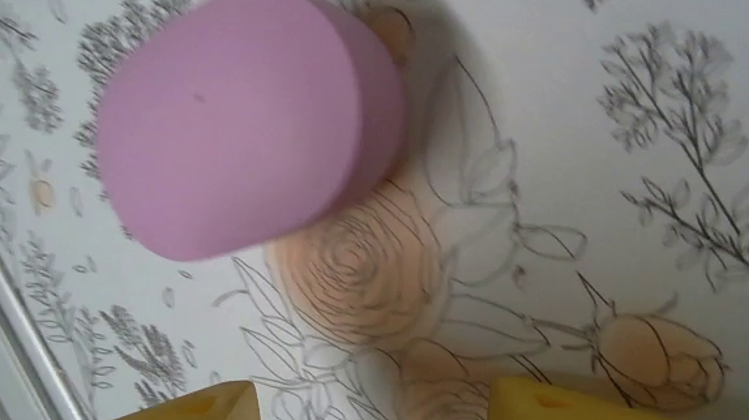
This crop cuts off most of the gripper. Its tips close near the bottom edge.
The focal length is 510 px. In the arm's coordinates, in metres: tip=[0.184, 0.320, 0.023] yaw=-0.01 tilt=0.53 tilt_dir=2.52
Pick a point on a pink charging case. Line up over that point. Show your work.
Pink charging case: pixel (255, 119)
Going straight down, the gripper lands at: (400, 374)
Error right in the image ~ -0.014 m
Error up in the image ~ 0.051 m
Image right, in the arm's axes = (cos(yaw), sin(yaw)) = (cos(-0.01), sin(-0.01)) = (1.000, -0.010)
Image up, in the arm's axes = (-sin(yaw), cos(yaw)) = (0.010, 1.000)
Move = error right * image right + error up * image up = -0.014 * (1.000, -0.010) + 0.051 * (0.010, 1.000) = (-0.013, 0.051) m
Goal = tip + move = (0.184, 0.320) + (-0.013, 0.051) = (0.171, 0.371) m
Distance to move = sqrt((-0.013)**2 + 0.051**2) = 0.053 m
Already lined up (within 0.02 m)? 0.053 >= 0.02, so no
